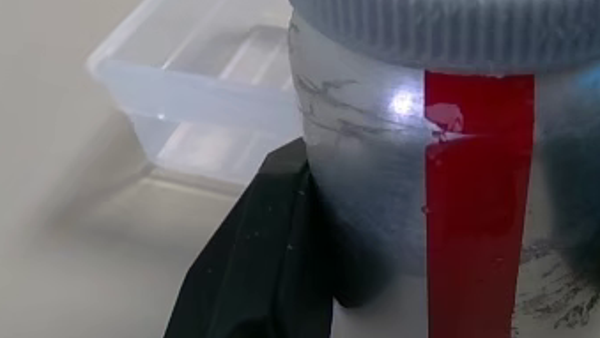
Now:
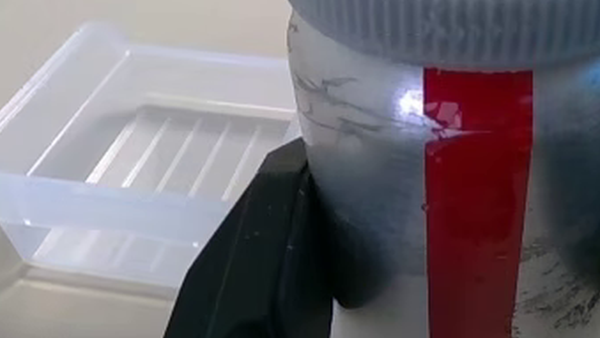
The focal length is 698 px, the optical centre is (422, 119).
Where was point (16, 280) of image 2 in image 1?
[141, 178]
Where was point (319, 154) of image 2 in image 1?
on the gripper
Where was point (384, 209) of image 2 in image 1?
on the gripper
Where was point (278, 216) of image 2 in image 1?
on the gripper
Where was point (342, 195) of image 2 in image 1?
on the gripper
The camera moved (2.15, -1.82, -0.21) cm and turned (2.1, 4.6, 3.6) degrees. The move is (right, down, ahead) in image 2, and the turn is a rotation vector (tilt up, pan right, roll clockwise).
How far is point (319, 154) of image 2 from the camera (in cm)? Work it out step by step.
In image 1: it moves with the camera, so can't triangulate
Depth by eye ≈ 9.4 cm
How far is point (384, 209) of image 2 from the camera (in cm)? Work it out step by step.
In image 1: it moves with the camera, so can't triangulate
Depth by eye ≈ 8.9 cm
